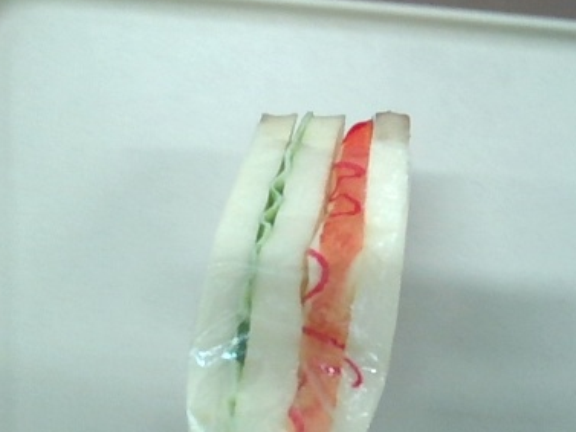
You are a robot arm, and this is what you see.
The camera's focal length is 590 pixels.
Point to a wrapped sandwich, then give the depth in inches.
(303, 348), 5.1 in
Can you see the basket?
no
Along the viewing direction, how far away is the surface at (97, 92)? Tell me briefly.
Depth: 10.6 in.
